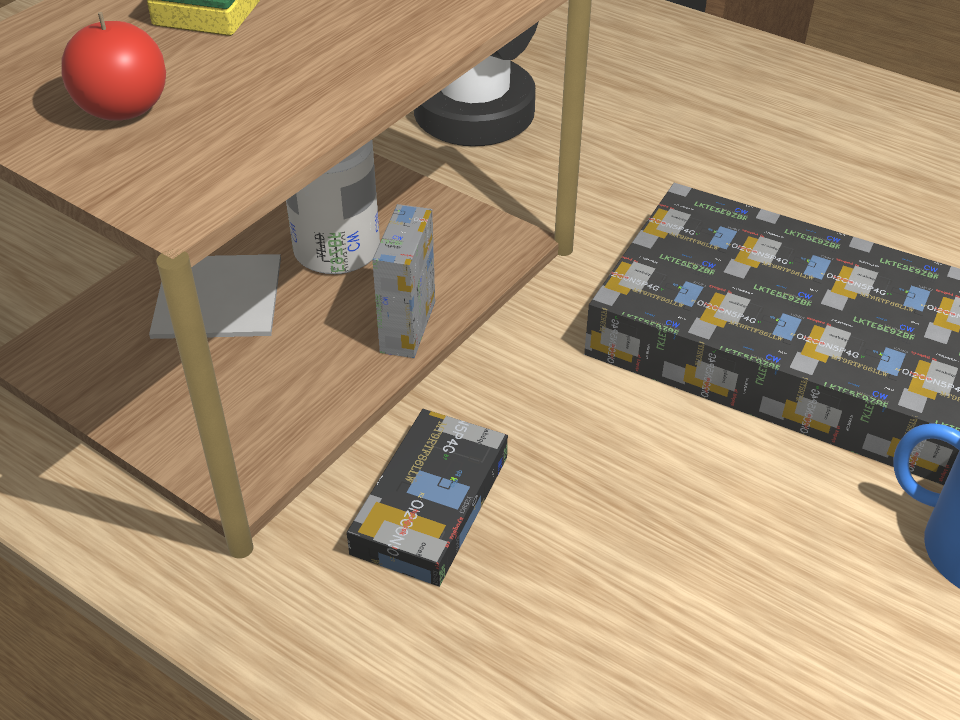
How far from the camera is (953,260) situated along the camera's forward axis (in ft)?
3.334

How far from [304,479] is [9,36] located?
1.174 ft

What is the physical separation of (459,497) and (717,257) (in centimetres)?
30.0

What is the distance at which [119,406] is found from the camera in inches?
34.41

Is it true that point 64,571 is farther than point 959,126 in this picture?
No

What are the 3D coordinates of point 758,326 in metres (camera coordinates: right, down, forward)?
(0.208, -0.025, 0.875)

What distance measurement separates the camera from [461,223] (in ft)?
3.382

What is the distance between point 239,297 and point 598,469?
0.327 m

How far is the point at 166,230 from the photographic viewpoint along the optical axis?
63.5 centimetres

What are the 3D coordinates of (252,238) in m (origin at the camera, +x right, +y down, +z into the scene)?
(-0.197, -0.105, 1.015)

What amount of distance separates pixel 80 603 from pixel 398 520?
0.715ft

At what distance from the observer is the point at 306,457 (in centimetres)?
83.9

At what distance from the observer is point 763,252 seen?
93.7 centimetres

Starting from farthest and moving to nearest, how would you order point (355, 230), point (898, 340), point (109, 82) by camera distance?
point (355, 230) → point (898, 340) → point (109, 82)

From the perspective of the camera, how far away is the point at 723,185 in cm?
109.3

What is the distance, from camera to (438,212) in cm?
104.2

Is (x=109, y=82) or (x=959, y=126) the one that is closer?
(x=109, y=82)
